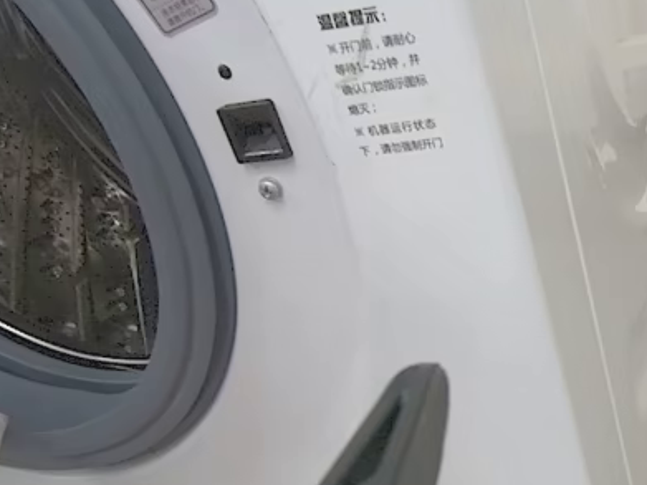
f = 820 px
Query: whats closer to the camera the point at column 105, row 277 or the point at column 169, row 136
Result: The point at column 169, row 136.
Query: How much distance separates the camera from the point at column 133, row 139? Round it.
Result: 35 cm.
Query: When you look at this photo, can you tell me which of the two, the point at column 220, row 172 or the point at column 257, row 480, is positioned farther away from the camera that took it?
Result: The point at column 257, row 480.
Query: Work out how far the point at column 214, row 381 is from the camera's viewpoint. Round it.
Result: 41 cm.
